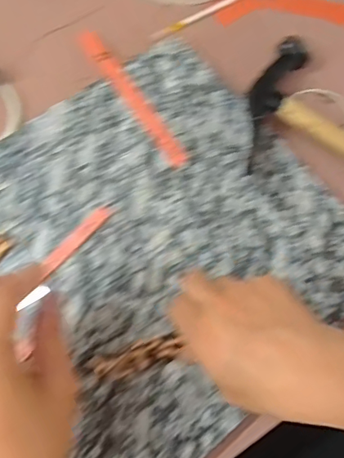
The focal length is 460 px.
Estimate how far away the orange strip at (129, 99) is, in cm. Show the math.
Endpoints: (83, 32), (184, 164)
True span ≈ 15.6 cm
Span in the image = √((184 − 83)² + (164 − 32)²) = 166 px
Depth = focal length × true span ÷ span in the image = 460 × 15.6 ÷ 166 = 43.2 cm
